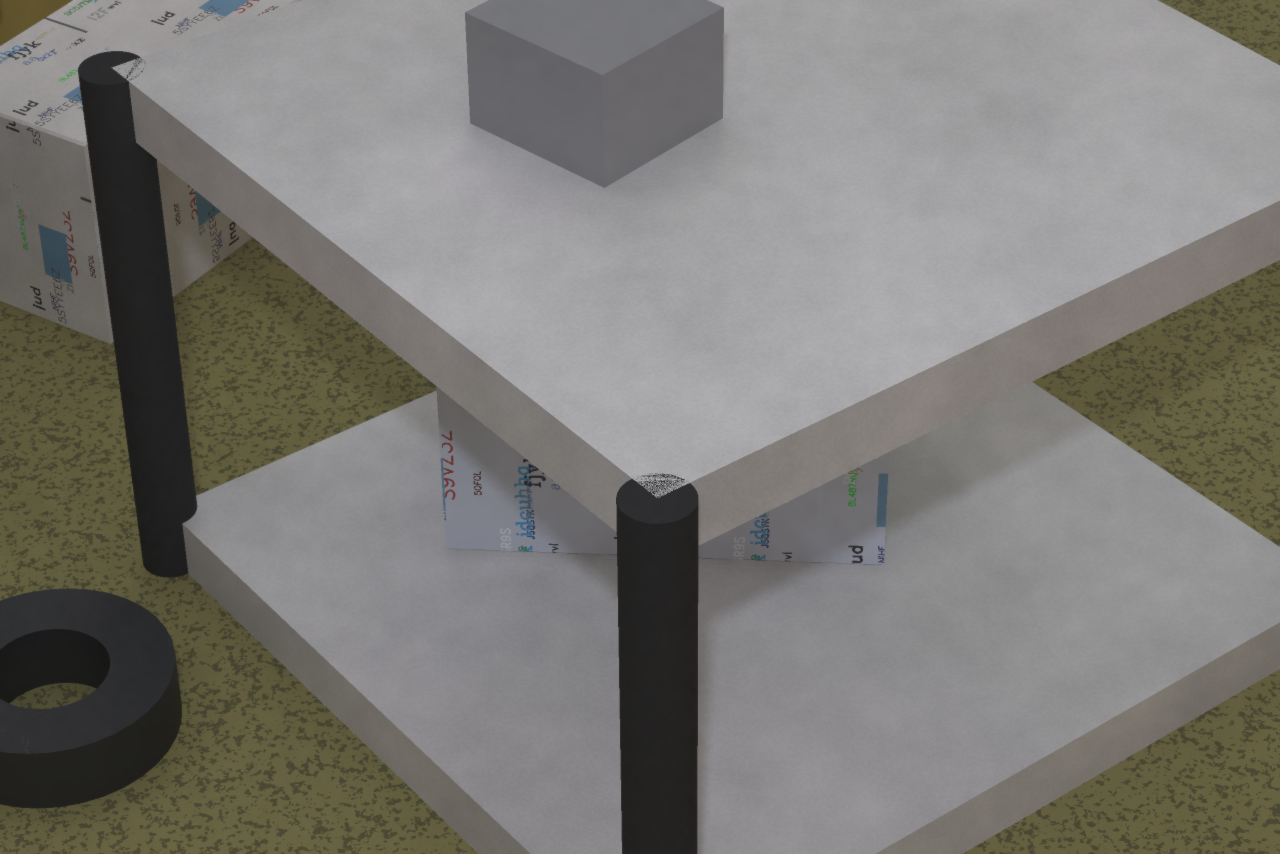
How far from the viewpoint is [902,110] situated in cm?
77.2

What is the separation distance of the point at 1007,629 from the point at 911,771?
62 millimetres

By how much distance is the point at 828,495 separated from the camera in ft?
2.753

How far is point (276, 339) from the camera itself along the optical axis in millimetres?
973

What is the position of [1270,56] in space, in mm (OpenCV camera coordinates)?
(223, -131, 1109)

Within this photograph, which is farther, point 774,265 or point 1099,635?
point 1099,635

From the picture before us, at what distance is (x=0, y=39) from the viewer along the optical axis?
3.673 feet

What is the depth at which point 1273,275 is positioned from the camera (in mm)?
997

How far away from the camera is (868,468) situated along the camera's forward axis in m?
0.833

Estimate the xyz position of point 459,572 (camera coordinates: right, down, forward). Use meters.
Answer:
(-0.049, 0.040, 0.852)

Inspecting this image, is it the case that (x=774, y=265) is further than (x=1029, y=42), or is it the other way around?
(x=1029, y=42)

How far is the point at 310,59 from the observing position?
0.794m

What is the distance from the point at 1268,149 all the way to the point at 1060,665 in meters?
0.150

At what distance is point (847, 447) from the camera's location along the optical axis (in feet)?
2.228

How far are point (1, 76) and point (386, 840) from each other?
0.984ft

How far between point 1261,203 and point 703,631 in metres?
0.193

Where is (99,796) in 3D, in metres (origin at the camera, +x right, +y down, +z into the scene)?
(-0.139, 0.095, 0.807)

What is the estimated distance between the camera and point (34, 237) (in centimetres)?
96.4

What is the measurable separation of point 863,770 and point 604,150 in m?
0.172

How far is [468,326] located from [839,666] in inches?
6.84
